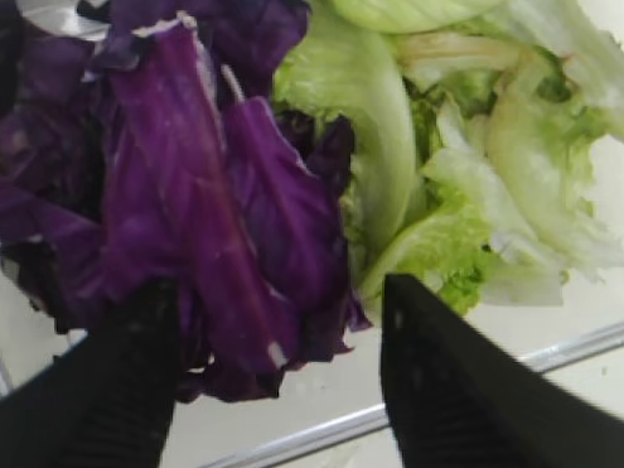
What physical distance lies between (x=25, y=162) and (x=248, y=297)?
0.067 meters

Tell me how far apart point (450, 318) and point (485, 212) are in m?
0.087

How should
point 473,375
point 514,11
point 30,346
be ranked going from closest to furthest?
point 473,375
point 514,11
point 30,346

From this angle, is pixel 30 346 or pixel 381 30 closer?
pixel 381 30

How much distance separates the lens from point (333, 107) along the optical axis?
16.6cm

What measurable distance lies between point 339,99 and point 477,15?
0.044 m

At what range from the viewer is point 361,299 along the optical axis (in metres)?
0.188

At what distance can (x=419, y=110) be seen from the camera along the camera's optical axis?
0.582 feet

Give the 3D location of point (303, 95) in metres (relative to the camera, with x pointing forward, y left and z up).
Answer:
(0.162, 0.002, 0.037)

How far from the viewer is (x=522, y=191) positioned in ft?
0.596

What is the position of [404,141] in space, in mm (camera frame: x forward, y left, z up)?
(160, -24, 24)

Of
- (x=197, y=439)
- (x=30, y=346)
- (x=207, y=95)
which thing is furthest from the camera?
(x=197, y=439)

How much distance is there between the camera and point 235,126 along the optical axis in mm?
158

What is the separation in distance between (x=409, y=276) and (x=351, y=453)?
5.41 inches

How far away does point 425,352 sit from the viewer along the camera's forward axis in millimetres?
94

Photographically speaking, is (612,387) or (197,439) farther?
(612,387)

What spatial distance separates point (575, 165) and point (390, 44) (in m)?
0.065

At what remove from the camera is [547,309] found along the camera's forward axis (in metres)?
0.235

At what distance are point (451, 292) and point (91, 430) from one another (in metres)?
0.147

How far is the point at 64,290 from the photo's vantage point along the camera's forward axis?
0.549ft

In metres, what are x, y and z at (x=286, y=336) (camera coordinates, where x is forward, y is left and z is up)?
(0.173, 0.007, -0.028)

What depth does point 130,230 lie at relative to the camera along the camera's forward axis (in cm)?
15.8

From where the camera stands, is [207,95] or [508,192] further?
[508,192]
